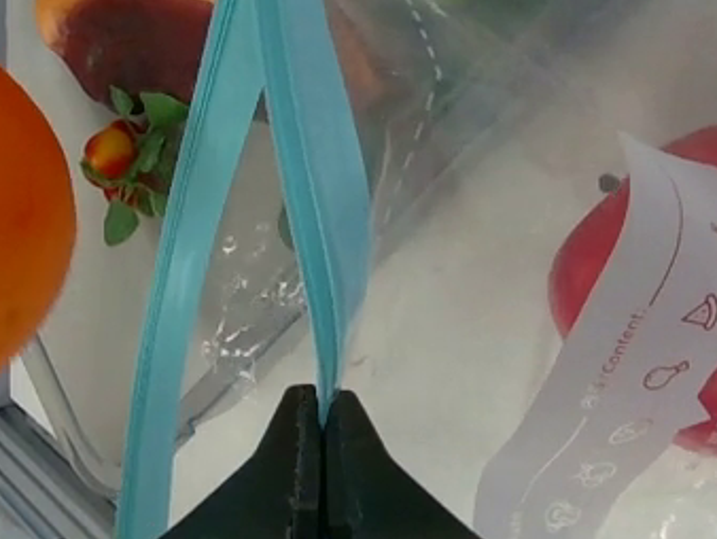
Identify the one closer to the camera: the surface at column 278, row 506 or the surface at column 654, row 487.
[A] the surface at column 654, row 487
[B] the surface at column 278, row 506
Answer: B
what's the gap in depth from the surface at column 325, row 234 to the surface at column 514, row 18
[A] 3.1 inches
[B] 6.5 inches
Answer: B
Hey, which is nearer the camera, the surface at column 39, row 476 or the surface at column 319, row 457?
[A] the surface at column 319, row 457
[B] the surface at column 39, row 476
Answer: A
What depth would a depth sensor at the camera report for the surface at column 584, row 68?
[A] 6.3 inches
[B] 11.2 inches
Answer: B
I'd like to know the distance between the surface at column 278, row 506 and the surface at column 584, row 68.
[A] 9.1 inches
[B] 29.0 inches
[C] 16.3 inches
Answer: A
Measure how far the surface at column 654, row 487 and the surface at column 39, row 476 are from each other.
[A] 41.9 inches
[B] 20.4 inches
Answer: B
